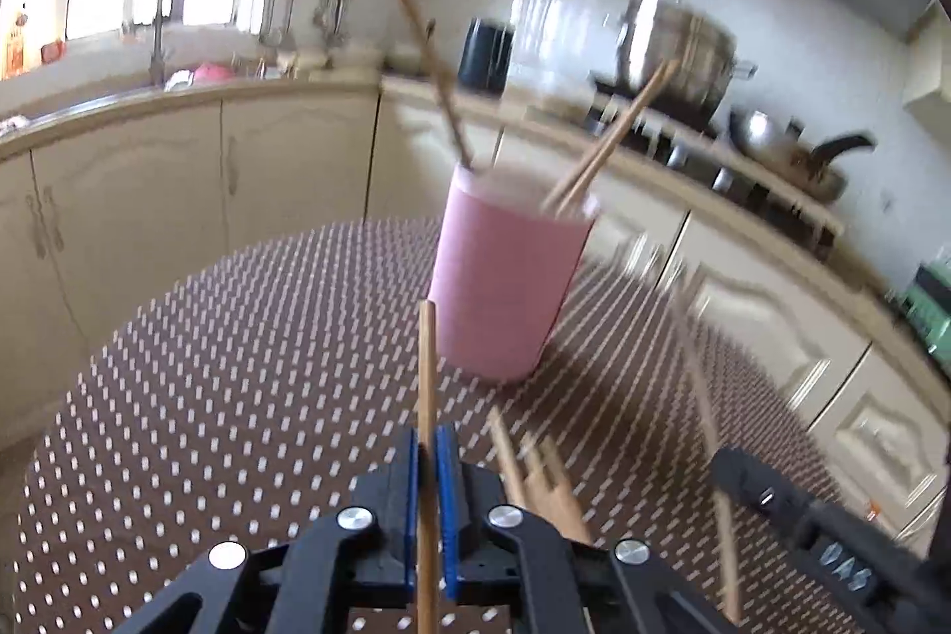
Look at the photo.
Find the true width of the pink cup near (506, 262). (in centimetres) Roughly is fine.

8

